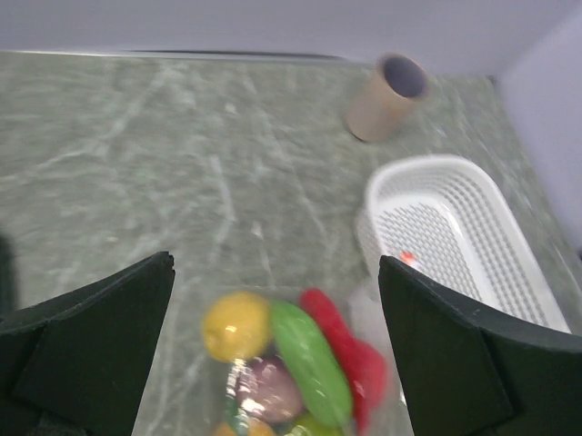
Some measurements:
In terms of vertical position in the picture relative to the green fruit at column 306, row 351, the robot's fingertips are further up.
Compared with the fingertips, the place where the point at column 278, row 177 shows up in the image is higher.
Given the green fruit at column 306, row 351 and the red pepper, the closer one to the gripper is the green fruit.
